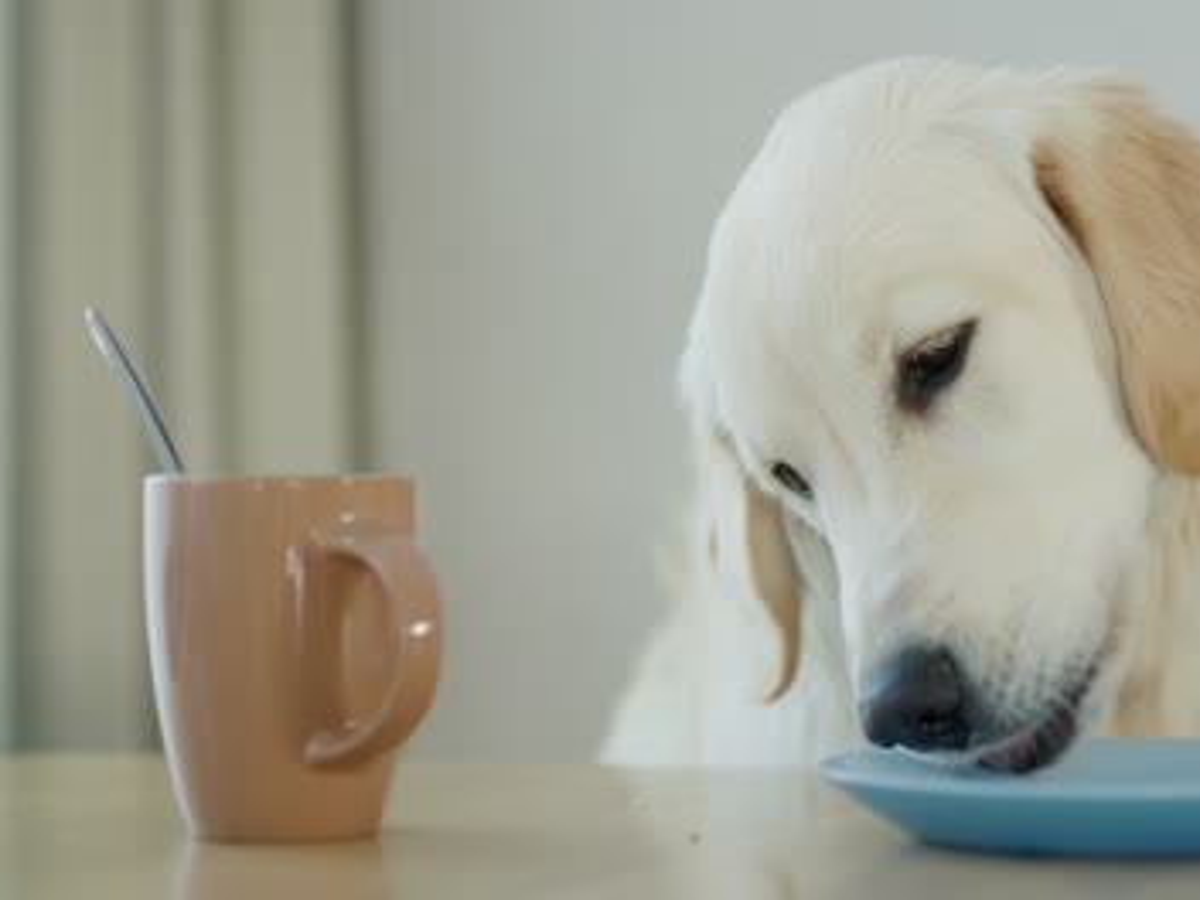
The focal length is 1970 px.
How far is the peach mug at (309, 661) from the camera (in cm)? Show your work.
Edge pixels: (291, 475), (291, 841)
True size across the view ≈ 12.2 cm
Size in pixels = 841 − 475 = 366 px
Depth = focal length × true size / size in pixels = 1970 × 12.2 / 366 = 65.7 cm
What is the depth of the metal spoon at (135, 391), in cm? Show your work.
Edge pixels: (91, 306), (180, 476)
True size across the view ≈ 6.8 cm
Size in pixels = √((180 − 91)² + (476 − 306)²) = 192 px
Depth = focal length × true size / size in pixels = 1970 × 6.8 / 192 = 69.8 cm
